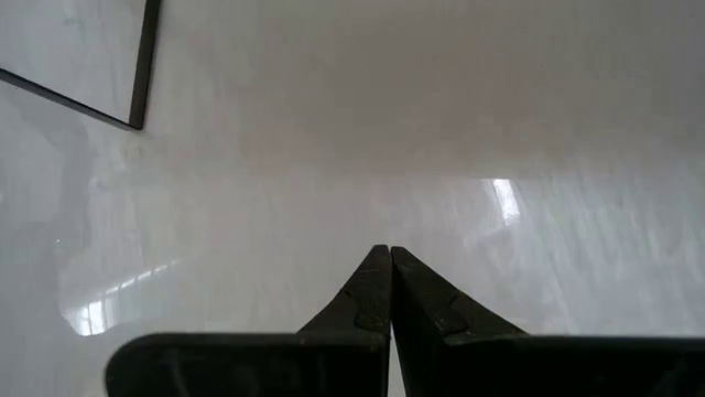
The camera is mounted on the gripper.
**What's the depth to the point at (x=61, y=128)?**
About 246 mm from the camera.

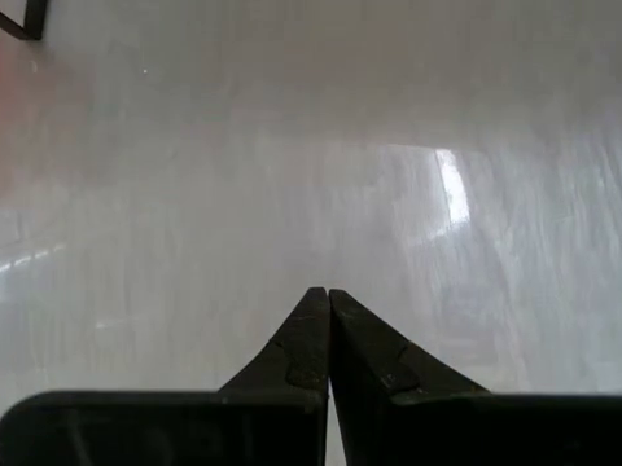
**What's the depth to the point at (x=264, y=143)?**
About 187 mm from the camera.

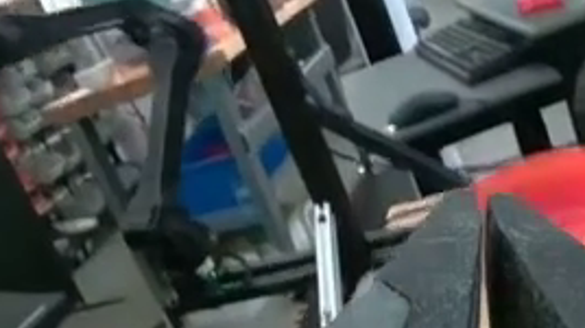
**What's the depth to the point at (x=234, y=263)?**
About 1146 mm from the camera.

